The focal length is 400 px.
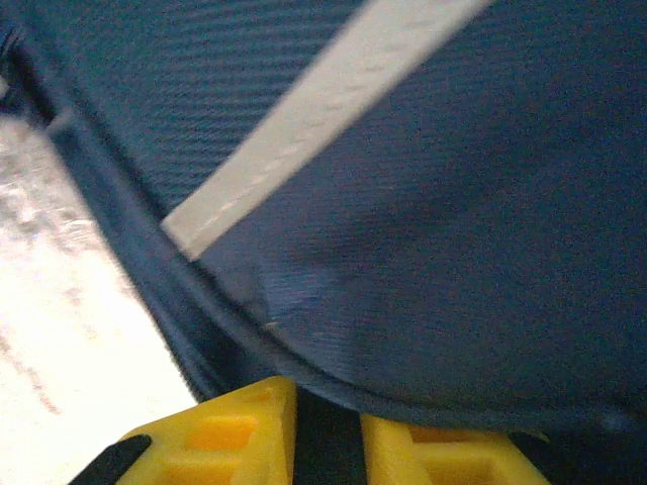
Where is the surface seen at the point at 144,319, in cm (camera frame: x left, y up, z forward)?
(7.8, -3.3, 16.9)

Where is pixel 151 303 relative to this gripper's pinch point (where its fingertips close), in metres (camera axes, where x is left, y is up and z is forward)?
(0.071, 0.011, 0.065)

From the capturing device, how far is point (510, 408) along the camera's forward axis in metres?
0.058

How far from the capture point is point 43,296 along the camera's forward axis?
0.204 metres

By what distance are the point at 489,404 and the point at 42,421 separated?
25.1 cm

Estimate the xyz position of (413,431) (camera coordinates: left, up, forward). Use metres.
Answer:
(-0.015, -0.032, 0.067)

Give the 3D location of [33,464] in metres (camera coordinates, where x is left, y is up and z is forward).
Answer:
(0.167, -0.127, 0.224)

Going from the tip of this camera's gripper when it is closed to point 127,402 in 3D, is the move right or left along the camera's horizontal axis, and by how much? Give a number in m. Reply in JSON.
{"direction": "left", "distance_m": 0.091}

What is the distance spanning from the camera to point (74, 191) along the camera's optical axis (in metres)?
0.183

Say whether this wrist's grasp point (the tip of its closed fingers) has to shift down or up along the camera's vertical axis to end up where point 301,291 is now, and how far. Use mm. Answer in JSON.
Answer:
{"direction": "up", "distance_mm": 27}

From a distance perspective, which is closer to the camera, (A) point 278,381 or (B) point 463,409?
(B) point 463,409

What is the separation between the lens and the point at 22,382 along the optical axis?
0.730 ft

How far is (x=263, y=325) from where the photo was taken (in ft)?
0.247

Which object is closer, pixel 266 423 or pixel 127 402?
pixel 266 423

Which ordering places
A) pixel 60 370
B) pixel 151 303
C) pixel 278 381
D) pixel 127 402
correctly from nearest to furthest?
pixel 278 381, pixel 151 303, pixel 127 402, pixel 60 370

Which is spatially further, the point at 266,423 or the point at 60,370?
the point at 60,370

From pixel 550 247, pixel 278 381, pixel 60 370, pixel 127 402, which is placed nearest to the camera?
pixel 550 247

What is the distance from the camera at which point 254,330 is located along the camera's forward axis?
0.074m

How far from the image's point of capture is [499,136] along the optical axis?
0.056 m

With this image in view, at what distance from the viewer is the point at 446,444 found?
0.199 feet

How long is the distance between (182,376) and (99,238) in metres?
0.074

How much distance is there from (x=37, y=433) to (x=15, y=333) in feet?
0.189

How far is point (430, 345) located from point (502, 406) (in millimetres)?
14

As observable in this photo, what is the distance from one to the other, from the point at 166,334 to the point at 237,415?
0.321ft

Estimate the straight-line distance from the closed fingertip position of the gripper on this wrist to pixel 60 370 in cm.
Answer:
18.0

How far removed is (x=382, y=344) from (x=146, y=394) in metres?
0.147

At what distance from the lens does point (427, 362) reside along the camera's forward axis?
63 mm
